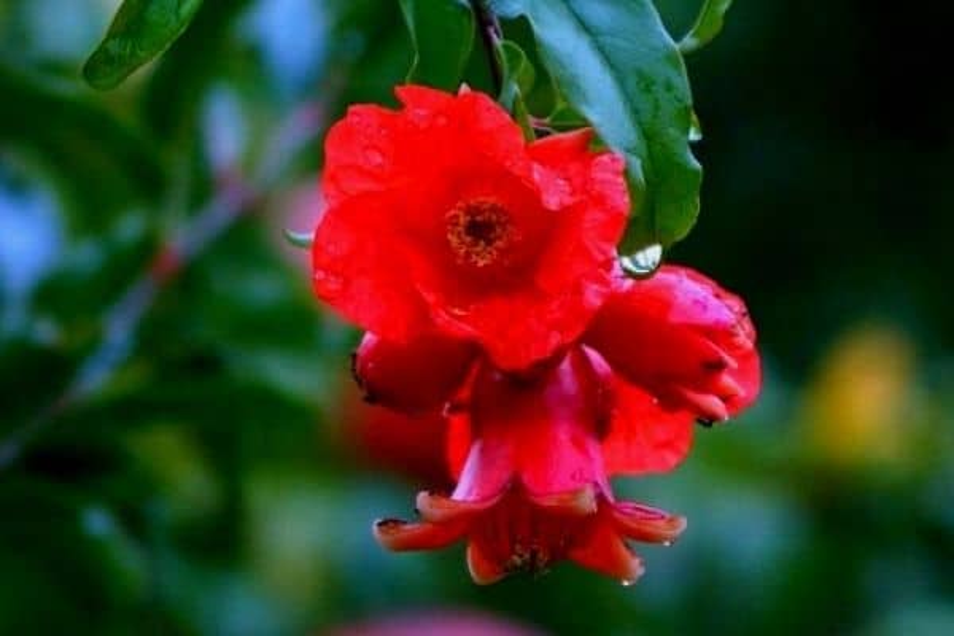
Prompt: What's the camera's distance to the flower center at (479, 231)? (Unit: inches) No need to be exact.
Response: About 23 inches

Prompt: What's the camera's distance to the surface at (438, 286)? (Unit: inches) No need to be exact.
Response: About 22 inches

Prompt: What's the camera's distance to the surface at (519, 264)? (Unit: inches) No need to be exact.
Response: About 23 inches

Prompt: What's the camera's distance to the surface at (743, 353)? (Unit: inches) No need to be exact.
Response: About 23 inches

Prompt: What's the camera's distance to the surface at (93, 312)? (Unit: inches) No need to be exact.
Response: About 31 inches

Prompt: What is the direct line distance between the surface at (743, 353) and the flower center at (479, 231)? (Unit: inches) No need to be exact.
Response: About 2 inches

